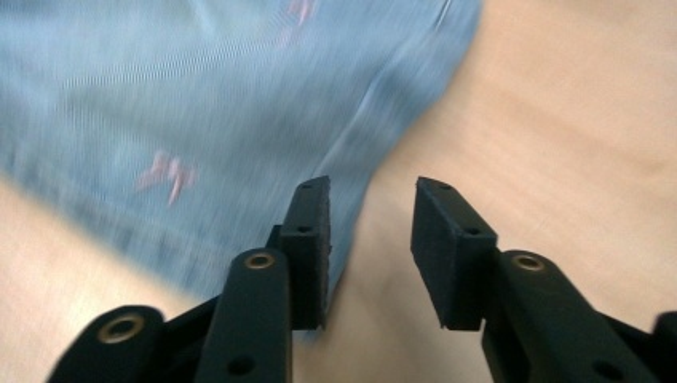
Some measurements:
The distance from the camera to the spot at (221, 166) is 155 millimetres.
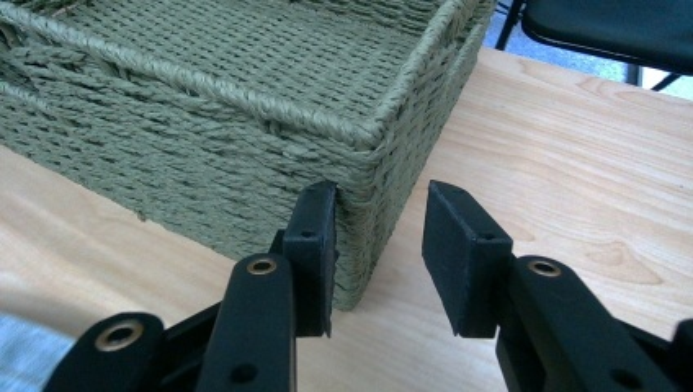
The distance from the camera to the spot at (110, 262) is 194 millimetres.
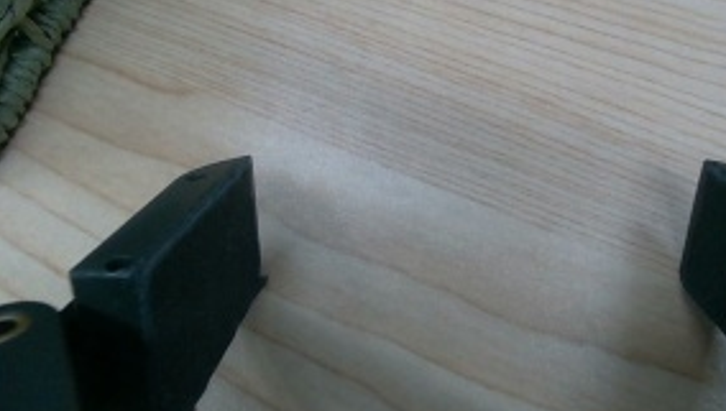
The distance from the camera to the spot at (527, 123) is 113 millimetres.
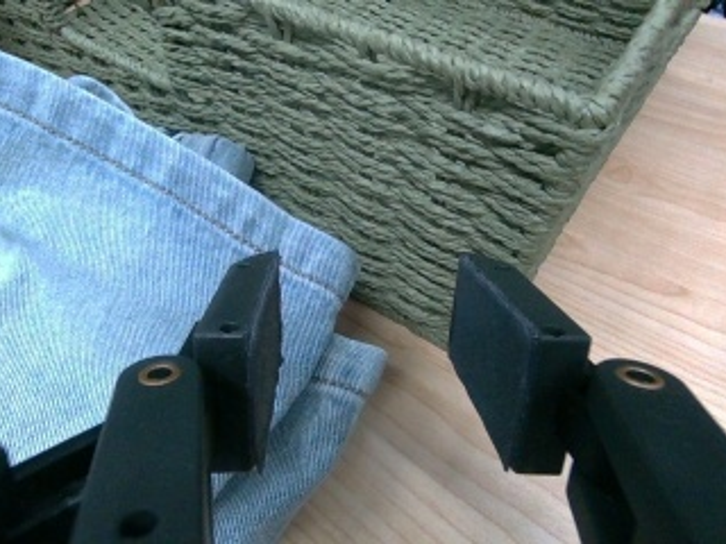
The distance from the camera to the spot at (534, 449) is 81 millimetres.
